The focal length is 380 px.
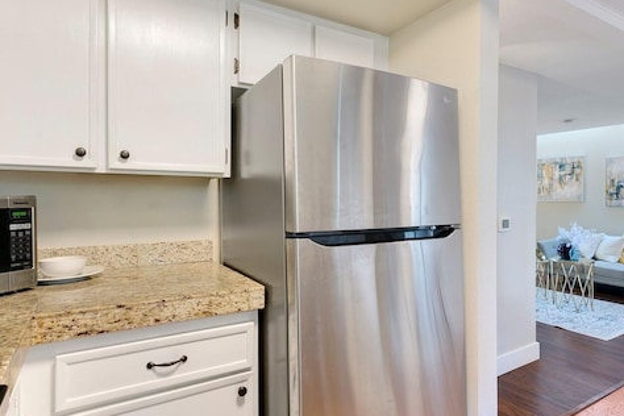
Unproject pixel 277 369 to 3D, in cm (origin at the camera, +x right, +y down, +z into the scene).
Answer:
(-11, 53, 129)

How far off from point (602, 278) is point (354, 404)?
17.2 feet

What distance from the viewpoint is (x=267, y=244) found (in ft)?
4.36

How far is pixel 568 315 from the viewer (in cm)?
404

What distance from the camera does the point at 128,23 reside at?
141 centimetres

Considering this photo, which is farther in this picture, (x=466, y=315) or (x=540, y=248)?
(x=540, y=248)

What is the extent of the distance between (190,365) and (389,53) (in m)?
1.73

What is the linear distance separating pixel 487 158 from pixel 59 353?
1.61 m

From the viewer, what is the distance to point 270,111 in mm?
1298

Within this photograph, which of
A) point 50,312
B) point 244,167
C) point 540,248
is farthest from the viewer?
point 540,248

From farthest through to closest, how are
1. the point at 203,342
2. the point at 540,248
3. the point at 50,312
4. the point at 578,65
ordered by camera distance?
the point at 540,248, the point at 578,65, the point at 203,342, the point at 50,312

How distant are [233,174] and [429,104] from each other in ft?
2.84

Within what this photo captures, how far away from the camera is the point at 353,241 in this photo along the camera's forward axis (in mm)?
1254

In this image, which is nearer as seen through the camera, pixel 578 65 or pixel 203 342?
pixel 203 342

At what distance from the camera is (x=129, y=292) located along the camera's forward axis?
1253mm

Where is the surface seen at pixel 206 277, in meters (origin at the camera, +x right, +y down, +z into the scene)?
(-0.41, 0.26, 1.50)

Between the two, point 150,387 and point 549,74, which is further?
point 549,74

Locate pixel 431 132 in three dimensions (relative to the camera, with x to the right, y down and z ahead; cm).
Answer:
(46, -29, 142)

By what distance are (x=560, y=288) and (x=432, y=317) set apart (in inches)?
178

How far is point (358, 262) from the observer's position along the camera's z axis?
1247mm

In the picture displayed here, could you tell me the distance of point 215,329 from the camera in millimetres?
1263

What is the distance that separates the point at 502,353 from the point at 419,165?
2.11m

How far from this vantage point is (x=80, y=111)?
53.6 inches
